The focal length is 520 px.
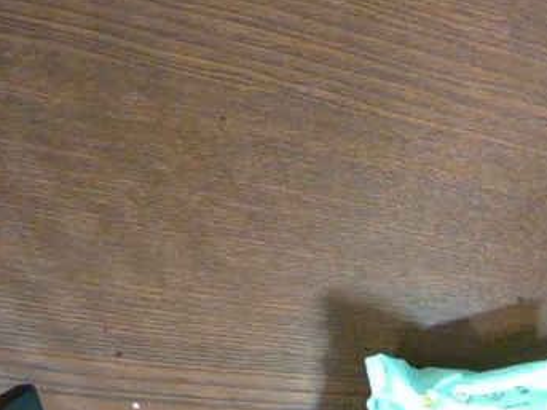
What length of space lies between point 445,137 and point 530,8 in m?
0.08

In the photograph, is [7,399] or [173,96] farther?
[173,96]

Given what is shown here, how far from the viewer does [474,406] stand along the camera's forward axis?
0.823 feet

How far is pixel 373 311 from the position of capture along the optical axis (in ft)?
0.88

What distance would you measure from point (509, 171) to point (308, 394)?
6.26 inches

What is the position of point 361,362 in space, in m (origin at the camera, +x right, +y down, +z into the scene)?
(0.047, 0.085, 0.272)

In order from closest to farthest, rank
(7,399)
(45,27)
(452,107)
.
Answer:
(7,399), (45,27), (452,107)

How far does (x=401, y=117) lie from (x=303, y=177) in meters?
0.06

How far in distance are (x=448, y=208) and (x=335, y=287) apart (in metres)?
0.07

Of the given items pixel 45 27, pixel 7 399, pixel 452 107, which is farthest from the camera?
pixel 452 107

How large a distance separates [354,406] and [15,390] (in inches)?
8.69

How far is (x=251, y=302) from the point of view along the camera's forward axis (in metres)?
0.26

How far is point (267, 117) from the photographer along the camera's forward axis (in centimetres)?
25.1

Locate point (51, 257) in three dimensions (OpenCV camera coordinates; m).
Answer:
(-0.105, 0.025, 0.251)

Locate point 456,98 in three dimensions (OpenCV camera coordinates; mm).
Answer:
(93, -54, 258)

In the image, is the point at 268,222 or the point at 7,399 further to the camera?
the point at 268,222

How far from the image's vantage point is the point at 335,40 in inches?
9.82

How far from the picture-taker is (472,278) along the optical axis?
0.27 meters

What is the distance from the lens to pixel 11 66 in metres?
0.24

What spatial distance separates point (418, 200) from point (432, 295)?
0.05 m

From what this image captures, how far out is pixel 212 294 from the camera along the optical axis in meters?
0.26

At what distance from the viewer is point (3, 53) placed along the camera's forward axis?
23.8cm

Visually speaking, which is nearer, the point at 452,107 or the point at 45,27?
the point at 45,27
